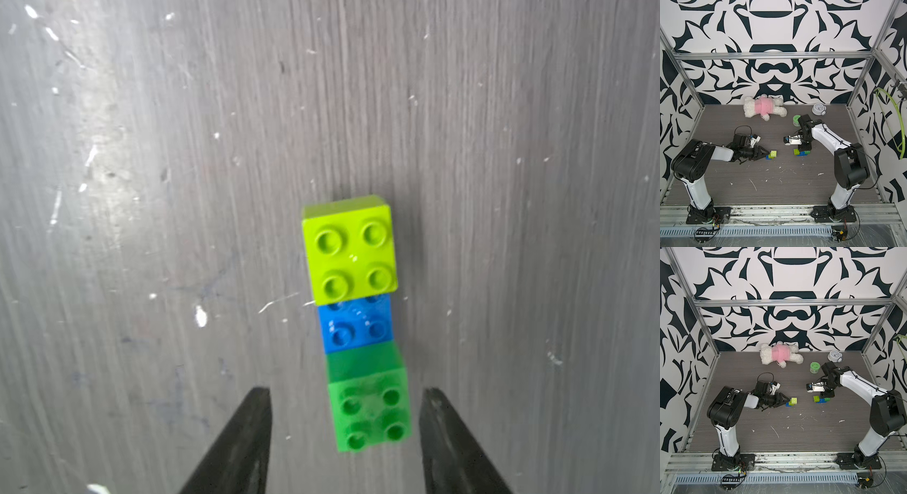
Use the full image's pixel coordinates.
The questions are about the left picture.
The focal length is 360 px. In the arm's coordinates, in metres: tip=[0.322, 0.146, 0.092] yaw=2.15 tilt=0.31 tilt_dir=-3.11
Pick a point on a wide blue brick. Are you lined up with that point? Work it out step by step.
Wide blue brick: at (356, 325)
Going straight down, the gripper lands at: (336, 301)
Offset right in the picture ≈ 0.009 m
Offset up in the picture ≈ -0.012 m
Picture right, in the arm's axes = (cos(yaw), sin(yaw)) = (cos(2.15), sin(2.15)) = (-0.547, 0.837)
Picture up, in the arm's axes = (-sin(yaw), cos(yaw)) = (-0.837, -0.547)
Move = offset right × picture right + offset up × picture up = 0.009 × (-0.547, 0.837) + (-0.012) × (-0.837, -0.547) = (0.005, 0.014) m
Goal = tip + move = (0.322, 0.146) + (0.005, 0.014) = (0.327, 0.160) m
Length of the move = √(0.005² + 0.014²) = 0.015 m
Lined up (within 0.02 m)? 0.015 < 0.02, so yes
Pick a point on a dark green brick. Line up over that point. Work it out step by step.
Dark green brick: at (370, 410)
Going straight down, the gripper lands at: (336, 301)
Offset right in the picture ≈ 0.011 m
Offset up in the picture ≈ -0.037 m
Picture right, in the arm's axes = (cos(yaw), sin(yaw)) = (cos(2.15), sin(2.15)) = (-0.547, 0.837)
Picture up, in the arm's axes = (-sin(yaw), cos(yaw)) = (-0.837, -0.547)
Move = offset right × picture right + offset up × picture up = 0.011 × (-0.547, 0.837) + (-0.037) × (-0.837, -0.547) = (0.025, 0.029) m
Goal = tip + move = (0.322, 0.146) + (0.025, 0.029) = (0.347, 0.175) m
Length of the move = √(0.025² + 0.029²) = 0.038 m
Lined up to begin with (within 0.02 m)? 0.038 ≥ 0.02, so no
